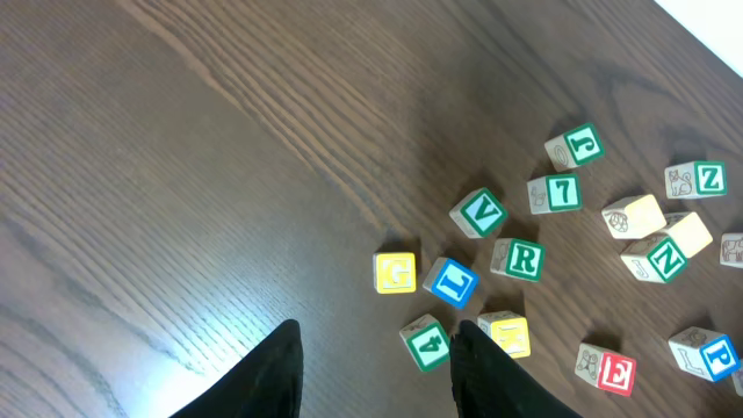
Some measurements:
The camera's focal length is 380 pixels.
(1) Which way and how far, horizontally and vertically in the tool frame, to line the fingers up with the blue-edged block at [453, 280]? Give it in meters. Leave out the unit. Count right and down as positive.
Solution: [0.062, 0.108]
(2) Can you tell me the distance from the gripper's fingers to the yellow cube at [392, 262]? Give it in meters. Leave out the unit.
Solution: 0.197
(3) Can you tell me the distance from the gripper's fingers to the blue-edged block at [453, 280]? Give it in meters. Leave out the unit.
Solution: 0.211
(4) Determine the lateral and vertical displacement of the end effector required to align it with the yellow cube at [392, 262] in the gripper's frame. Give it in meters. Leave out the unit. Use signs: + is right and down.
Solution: [0.015, 0.093]
